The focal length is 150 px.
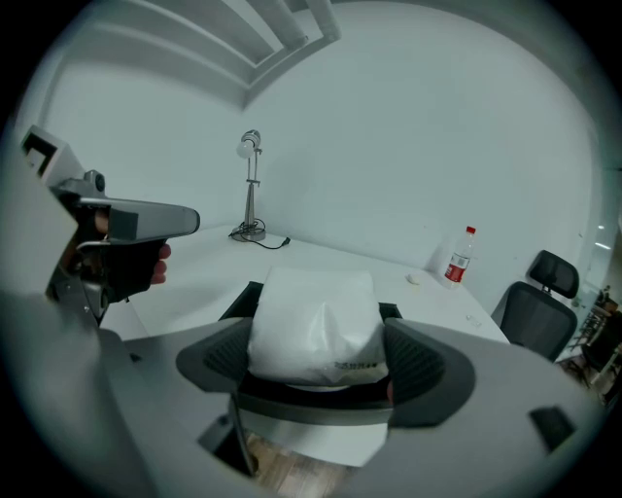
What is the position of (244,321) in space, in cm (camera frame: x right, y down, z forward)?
(-4.3, 4.5, 7.9)

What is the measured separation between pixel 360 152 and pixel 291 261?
50.0 cm

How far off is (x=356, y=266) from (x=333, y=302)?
442 mm

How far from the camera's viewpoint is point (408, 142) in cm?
43.8

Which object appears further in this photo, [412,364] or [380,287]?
[380,287]

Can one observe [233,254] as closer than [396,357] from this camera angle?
No

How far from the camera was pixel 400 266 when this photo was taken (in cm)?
56.4

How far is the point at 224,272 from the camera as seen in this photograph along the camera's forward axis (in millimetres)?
358

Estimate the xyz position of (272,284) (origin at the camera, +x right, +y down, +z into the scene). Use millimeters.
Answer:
(-28, 25, 94)

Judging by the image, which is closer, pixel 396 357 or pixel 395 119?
pixel 396 357

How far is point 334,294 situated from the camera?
3.51 inches

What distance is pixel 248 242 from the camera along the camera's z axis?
57.4 cm

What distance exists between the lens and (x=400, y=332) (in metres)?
0.064

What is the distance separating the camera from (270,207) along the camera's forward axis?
0.707 meters

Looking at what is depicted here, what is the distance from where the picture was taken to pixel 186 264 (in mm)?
353

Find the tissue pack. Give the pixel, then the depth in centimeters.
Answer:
(316, 327), 7.4 centimeters

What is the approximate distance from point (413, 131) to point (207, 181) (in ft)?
3.172

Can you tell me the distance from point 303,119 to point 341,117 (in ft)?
0.578
